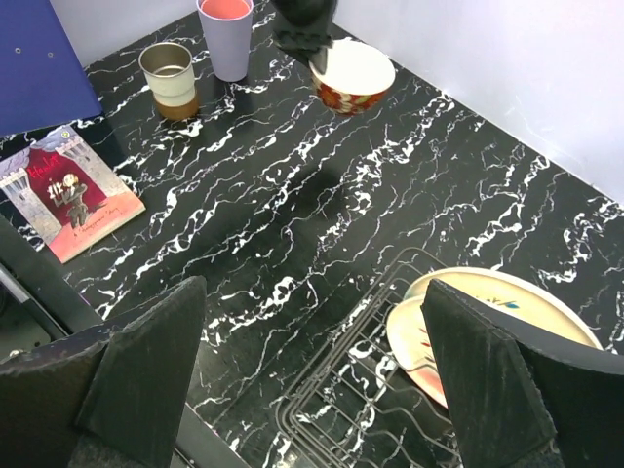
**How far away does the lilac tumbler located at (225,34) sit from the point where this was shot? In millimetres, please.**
about 599 millimetres

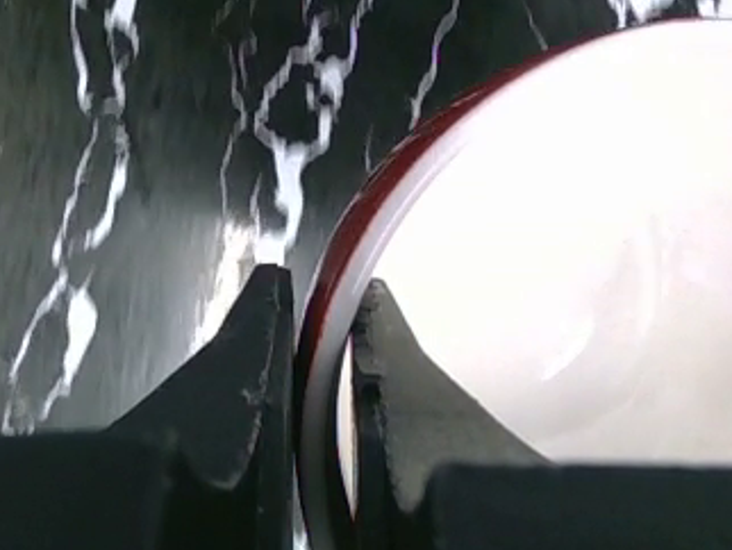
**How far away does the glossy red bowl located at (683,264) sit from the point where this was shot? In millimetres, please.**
about 165 millimetres

